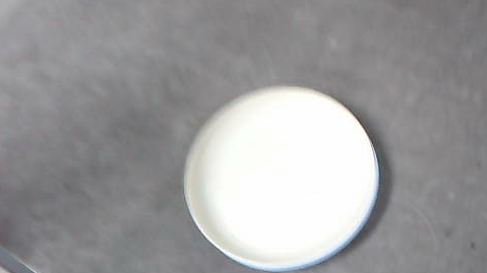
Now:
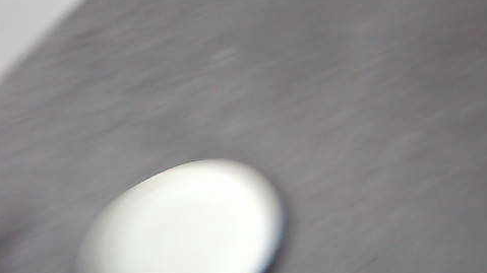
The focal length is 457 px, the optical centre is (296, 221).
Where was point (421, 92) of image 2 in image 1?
out of view
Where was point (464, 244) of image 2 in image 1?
out of view
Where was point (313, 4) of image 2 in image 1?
out of view
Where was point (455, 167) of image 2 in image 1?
out of view
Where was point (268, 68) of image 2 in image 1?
out of view
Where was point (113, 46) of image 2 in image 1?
out of view
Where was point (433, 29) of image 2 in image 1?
out of view
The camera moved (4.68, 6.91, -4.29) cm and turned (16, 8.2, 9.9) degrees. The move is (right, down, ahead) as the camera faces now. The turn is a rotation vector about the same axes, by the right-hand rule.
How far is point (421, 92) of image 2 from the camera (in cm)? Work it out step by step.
Match in image 1: out of view, so can't triangulate
Estimated depth: about 62.3 cm
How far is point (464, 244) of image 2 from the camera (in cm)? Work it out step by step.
Match in image 1: out of view, so can't triangulate
Estimated depth: about 48.0 cm
